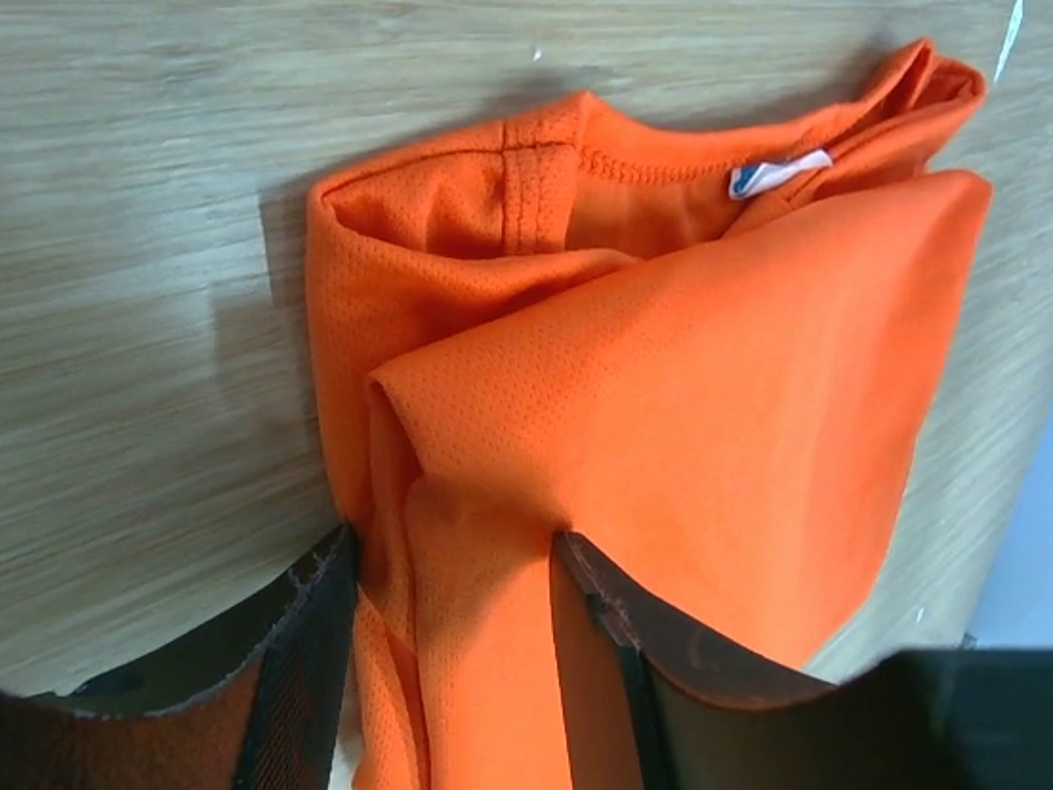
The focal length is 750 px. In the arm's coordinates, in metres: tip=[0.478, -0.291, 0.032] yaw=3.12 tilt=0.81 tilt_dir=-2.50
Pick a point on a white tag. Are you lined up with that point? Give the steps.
White tag: at (752, 178)
Where the gripper would land, going straight down: (456, 540)
Error right in the image ≈ 0.096 m
Error up in the image ≈ 0.064 m
Image right, in the arm's axes = (cos(yaw), sin(yaw)) = (cos(3.12), sin(3.12)) = (-1.000, 0.022)
Image up, in the arm's axes = (-sin(yaw), cos(yaw)) = (-0.022, -1.000)
Move = error right × image right + error up × image up = 0.096 × (-1.000, 0.022) + 0.064 × (-0.022, -1.000) = (-0.097, -0.062) m
New position = tip + move = (0.478, -0.291) + (-0.097, -0.062) = (0.381, -0.353) m
Length of the move = √((-0.097)² + (-0.062)²) = 0.115 m
Lined up (within 0.02 m)? 0.115 ≥ 0.02, so no
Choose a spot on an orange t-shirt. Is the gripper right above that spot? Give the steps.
Orange t-shirt: at (605, 348)
Where the gripper would land, going straight down: (456, 540)
Error right in the image ≈ 0.030 m
Error up in the image ≈ 0.036 m
Image right, in the arm's axes = (cos(yaw), sin(yaw)) = (cos(3.12), sin(3.12)) = (-1.000, 0.022)
Image up, in the arm's axes = (-sin(yaw), cos(yaw)) = (-0.022, -1.000)
Move = error right × image right + error up × image up = 0.030 × (-1.000, 0.022) + 0.036 × (-0.022, -1.000) = (-0.031, -0.035) m
New position = tip + move = (0.478, -0.291) + (-0.031, -0.035) = (0.447, -0.326) m
Length of the move = √((-0.031)² + (-0.035)²) = 0.047 m
Lined up (within 0.02 m)? 0.047 ≥ 0.02, so no
